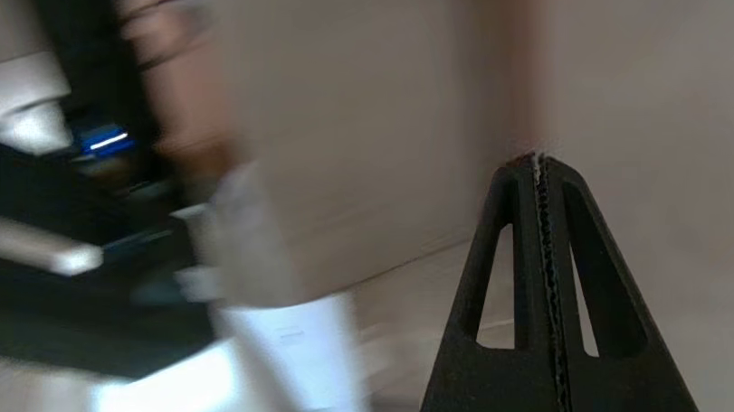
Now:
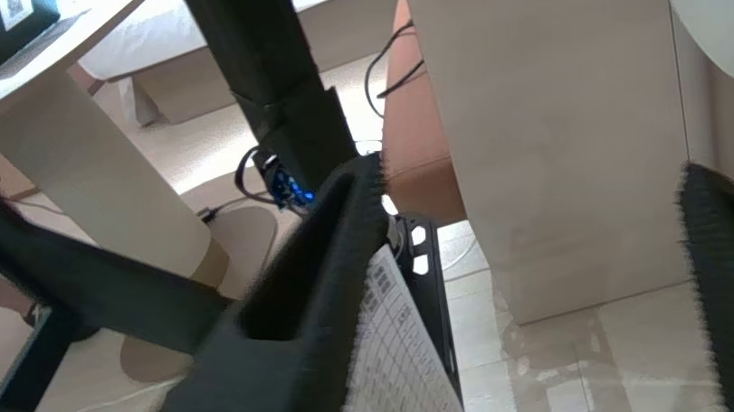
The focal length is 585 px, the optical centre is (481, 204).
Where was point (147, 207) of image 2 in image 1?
out of view
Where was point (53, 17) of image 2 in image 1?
out of view
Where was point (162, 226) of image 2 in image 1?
out of view
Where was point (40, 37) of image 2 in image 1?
out of view
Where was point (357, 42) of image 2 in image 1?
hidden
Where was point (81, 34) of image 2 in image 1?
out of view
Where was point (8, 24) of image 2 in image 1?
out of view
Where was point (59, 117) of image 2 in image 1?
out of view
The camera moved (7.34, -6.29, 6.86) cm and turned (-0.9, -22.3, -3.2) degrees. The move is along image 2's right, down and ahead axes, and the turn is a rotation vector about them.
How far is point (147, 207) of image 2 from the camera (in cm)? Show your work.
Match in image 1: out of view, so can't triangulate
Estimated depth ~ 155.0 cm
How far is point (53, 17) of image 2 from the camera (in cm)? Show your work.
Match in image 1: out of view, so can't triangulate
Estimated depth ~ 127.4 cm
